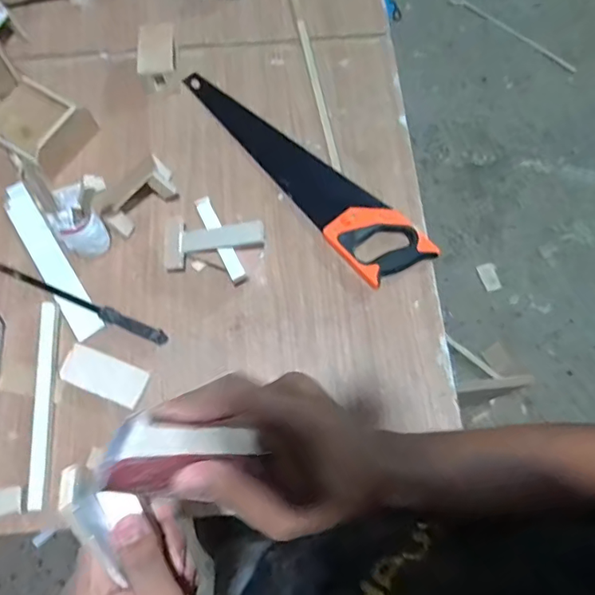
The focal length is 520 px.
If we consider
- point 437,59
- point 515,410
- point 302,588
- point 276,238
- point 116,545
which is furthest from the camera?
point 437,59

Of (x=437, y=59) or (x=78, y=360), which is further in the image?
(x=437, y=59)

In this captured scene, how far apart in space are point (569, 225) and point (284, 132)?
1.145m

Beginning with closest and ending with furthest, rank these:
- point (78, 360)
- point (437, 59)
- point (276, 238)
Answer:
point (78, 360)
point (276, 238)
point (437, 59)

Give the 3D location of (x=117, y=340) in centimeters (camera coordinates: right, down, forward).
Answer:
(-25.9, 6.2, 74.7)

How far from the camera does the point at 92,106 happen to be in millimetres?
889

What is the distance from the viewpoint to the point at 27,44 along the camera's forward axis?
3.088ft

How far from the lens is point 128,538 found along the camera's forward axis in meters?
0.277

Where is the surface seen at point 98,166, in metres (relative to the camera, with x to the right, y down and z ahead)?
(-0.328, -0.216, 0.856)

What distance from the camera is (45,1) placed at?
3.152 ft

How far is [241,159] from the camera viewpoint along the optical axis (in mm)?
858

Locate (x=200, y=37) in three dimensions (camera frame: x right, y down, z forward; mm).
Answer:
(-172, -463, 923)

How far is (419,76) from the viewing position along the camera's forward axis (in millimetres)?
1813

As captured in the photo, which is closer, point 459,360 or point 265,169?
point 265,169

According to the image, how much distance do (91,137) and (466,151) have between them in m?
1.226

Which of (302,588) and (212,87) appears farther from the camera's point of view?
(212,87)

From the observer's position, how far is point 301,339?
760 millimetres

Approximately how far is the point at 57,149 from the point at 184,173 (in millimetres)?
203

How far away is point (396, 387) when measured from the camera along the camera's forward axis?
0.739 m

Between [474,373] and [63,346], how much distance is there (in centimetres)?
111.1

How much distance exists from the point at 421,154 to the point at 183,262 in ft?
3.840

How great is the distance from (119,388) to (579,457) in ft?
1.896

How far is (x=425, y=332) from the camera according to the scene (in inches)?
30.08
